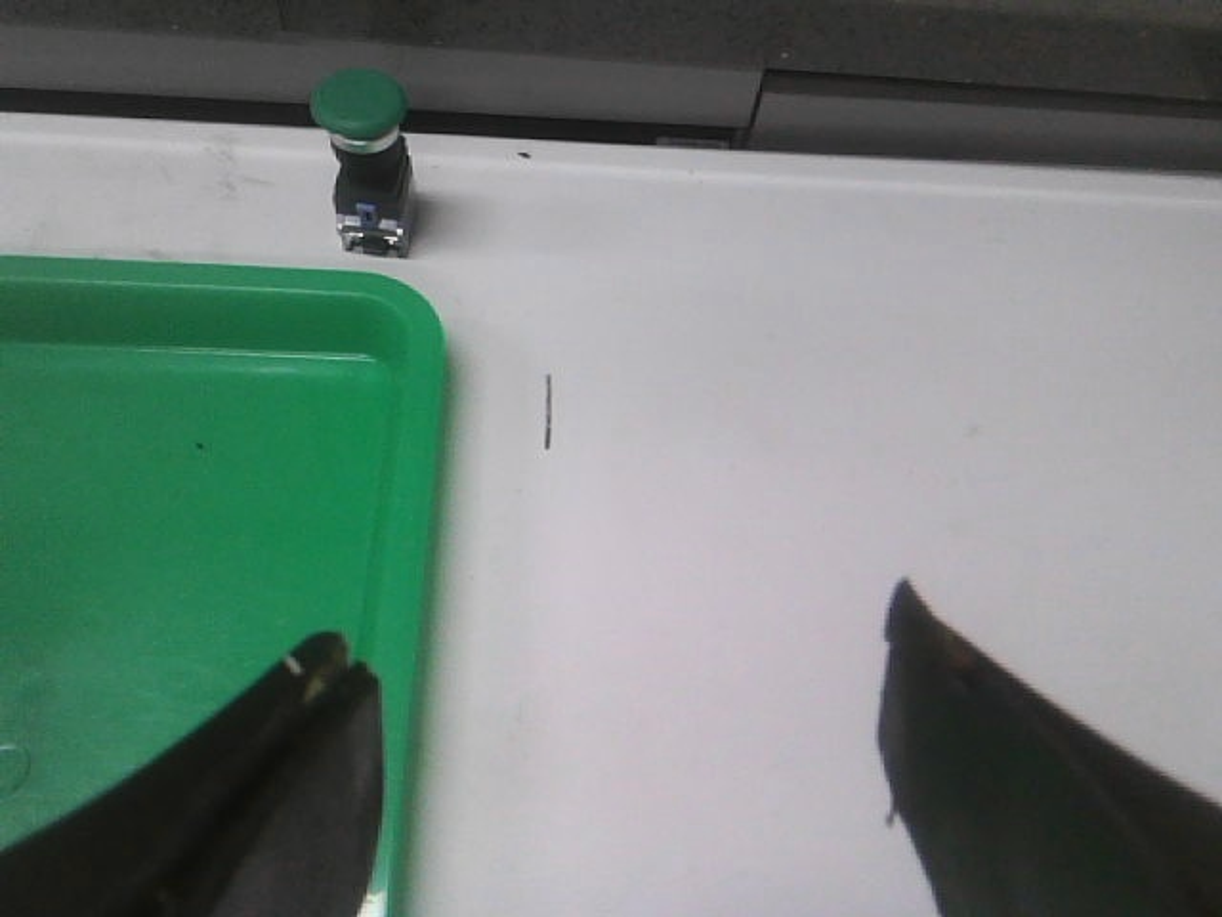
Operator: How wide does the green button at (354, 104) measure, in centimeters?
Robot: 3.7 cm
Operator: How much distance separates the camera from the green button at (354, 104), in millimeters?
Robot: Close to 378 mm.
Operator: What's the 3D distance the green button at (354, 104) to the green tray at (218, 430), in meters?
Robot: ~0.141 m
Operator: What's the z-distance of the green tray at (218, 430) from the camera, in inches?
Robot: Depth: 14.8 in.
